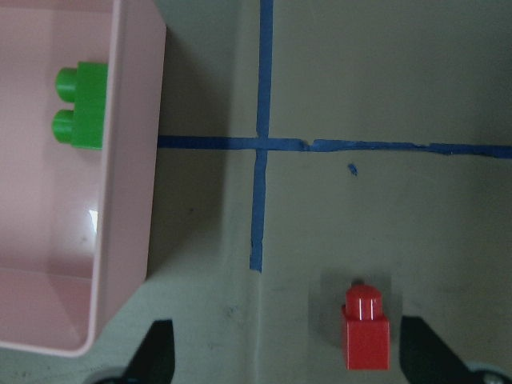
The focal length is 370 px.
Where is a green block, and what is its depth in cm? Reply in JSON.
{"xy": [81, 86], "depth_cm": 27.0}
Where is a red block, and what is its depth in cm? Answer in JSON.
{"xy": [365, 326], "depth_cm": 27.0}
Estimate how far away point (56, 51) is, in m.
0.304
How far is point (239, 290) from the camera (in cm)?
30.7
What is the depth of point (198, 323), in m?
0.311
